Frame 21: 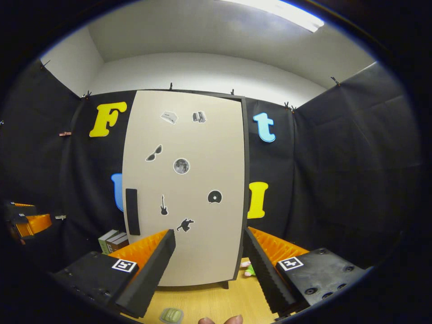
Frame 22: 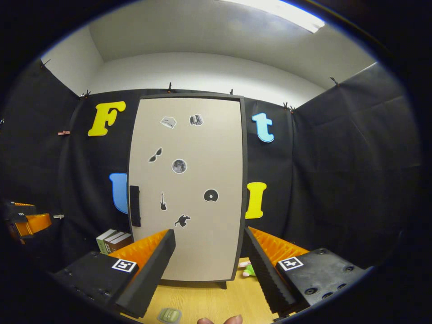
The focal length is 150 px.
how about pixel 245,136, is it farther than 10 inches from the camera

yes

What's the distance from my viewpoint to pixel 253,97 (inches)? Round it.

about 44 inches

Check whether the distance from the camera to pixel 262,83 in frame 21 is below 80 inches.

yes

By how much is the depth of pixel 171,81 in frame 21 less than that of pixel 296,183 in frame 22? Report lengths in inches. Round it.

7 inches

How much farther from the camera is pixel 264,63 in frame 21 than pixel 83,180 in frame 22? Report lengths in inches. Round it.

31 inches

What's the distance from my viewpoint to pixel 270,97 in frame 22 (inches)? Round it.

about 46 inches

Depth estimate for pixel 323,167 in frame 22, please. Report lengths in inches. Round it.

about 31 inches

